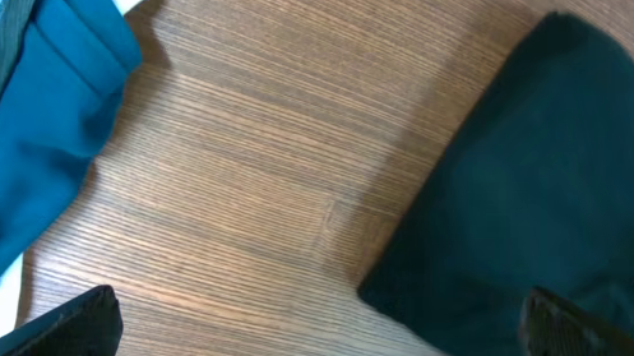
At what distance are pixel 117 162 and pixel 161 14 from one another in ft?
0.29

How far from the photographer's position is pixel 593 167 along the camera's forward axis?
322 mm

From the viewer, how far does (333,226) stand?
0.919 feet

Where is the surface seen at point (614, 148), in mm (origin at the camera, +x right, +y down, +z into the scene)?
(237, -23, 323)

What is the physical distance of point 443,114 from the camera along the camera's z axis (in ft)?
0.96

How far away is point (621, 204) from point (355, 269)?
232 millimetres

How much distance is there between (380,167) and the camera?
0.28 m

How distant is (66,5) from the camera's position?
195mm

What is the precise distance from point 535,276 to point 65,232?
1.078 ft

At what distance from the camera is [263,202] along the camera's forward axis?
0.27 metres

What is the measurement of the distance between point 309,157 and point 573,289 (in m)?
0.25

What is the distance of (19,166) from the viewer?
197mm

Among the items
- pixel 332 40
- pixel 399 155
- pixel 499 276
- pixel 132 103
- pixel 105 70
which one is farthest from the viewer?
pixel 499 276

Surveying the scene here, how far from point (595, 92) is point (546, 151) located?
6.2cm

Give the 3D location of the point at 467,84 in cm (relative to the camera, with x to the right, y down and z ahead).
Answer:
(10.9, -6.7, 29.4)

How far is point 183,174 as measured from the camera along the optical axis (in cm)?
25.1

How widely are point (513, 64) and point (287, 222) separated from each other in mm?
202

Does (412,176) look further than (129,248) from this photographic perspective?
Yes

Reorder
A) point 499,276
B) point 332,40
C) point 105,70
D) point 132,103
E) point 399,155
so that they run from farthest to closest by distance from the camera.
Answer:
point 499,276 > point 399,155 > point 332,40 > point 132,103 > point 105,70

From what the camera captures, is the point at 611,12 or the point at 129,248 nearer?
the point at 129,248

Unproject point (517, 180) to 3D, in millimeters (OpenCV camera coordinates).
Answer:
(150, 2, 307)

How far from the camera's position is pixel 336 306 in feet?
0.94

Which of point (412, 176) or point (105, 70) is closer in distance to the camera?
point (105, 70)
